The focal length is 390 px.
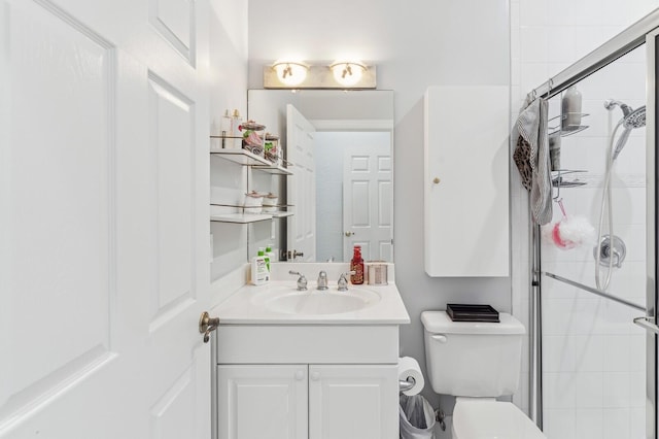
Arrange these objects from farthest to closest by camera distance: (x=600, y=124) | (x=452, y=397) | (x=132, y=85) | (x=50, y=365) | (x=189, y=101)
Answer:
(x=452, y=397), (x=600, y=124), (x=189, y=101), (x=132, y=85), (x=50, y=365)

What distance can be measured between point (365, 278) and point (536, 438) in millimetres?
904

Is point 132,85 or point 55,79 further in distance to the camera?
point 132,85

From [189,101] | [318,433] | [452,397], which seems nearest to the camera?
[189,101]

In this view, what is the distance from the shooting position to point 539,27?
193cm

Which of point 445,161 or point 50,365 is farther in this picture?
point 445,161

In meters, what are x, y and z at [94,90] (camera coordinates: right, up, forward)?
(-0.37, 0.20, 0.61)

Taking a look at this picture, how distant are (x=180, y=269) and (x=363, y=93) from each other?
1388 millimetres

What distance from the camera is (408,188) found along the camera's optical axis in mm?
1982

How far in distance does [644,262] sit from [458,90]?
1.00 metres

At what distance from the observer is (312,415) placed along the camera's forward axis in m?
1.33

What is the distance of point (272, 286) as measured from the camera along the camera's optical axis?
72.0 inches

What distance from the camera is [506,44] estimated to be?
6.38 ft

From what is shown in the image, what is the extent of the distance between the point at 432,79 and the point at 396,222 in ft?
2.44

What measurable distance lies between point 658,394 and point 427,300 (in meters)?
0.96

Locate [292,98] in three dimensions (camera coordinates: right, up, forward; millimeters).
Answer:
(-187, 619, 1994)

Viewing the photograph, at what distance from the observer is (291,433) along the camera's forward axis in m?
1.33

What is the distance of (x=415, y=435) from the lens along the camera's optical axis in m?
1.62

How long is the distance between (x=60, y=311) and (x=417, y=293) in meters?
1.67

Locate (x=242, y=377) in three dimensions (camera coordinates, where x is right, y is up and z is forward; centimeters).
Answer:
(-30, -54, 134)

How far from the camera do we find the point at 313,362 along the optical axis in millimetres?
1337

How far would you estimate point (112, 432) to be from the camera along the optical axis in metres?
0.66

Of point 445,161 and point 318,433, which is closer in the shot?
point 318,433
